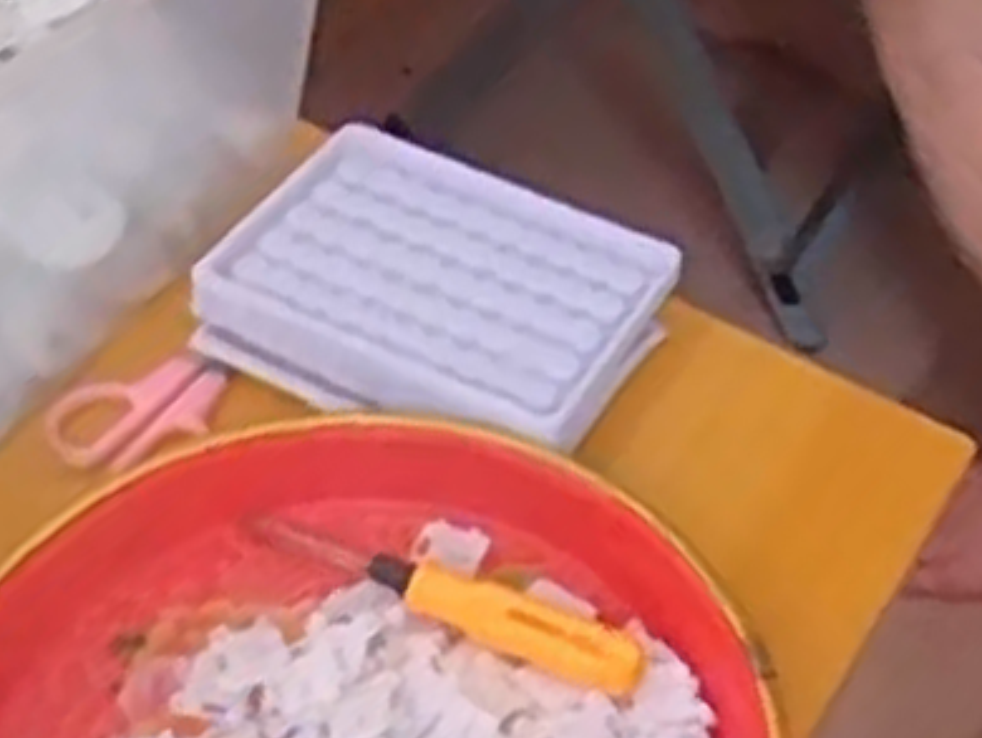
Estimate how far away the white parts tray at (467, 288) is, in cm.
57.2
